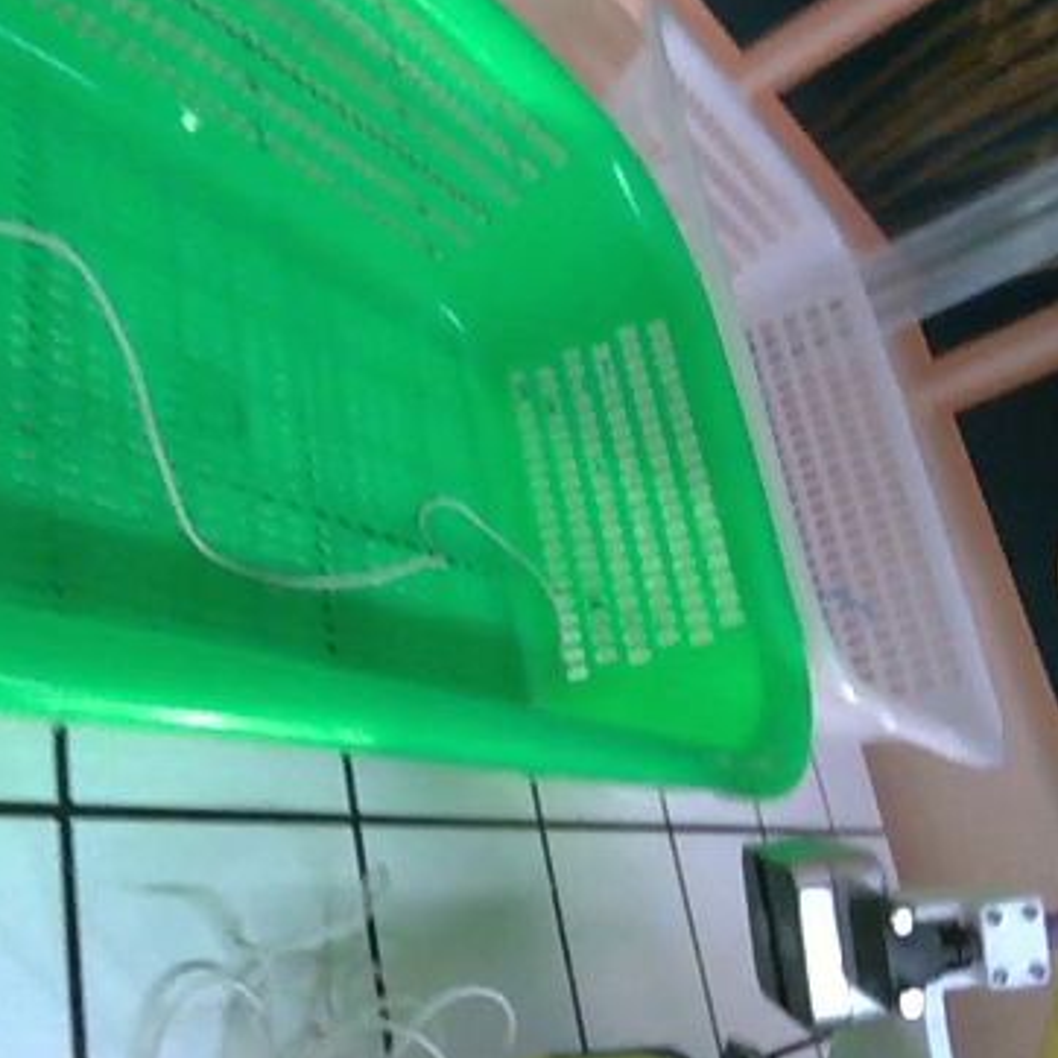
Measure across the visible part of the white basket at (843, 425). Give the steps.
Actual size ≈ 35.4 cm
Opposite edges: (683, 33), (926, 747)
Size in the image = √((926 - 683)² + (747 - 33)²) = 754 px
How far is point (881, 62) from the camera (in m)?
0.649
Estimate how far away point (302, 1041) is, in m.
0.299
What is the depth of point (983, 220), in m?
0.791
